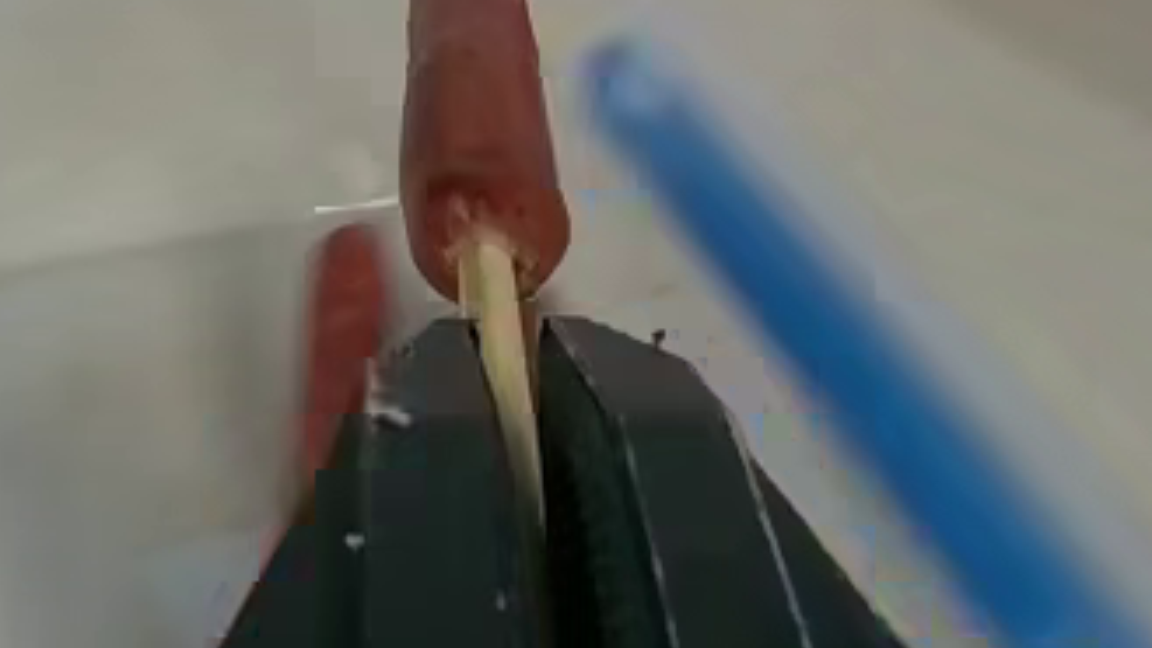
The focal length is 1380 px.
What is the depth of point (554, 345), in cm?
8.7
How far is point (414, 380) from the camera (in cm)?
8.3
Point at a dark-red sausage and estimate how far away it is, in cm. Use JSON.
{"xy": [477, 131], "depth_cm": 11.8}
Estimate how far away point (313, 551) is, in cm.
7.2
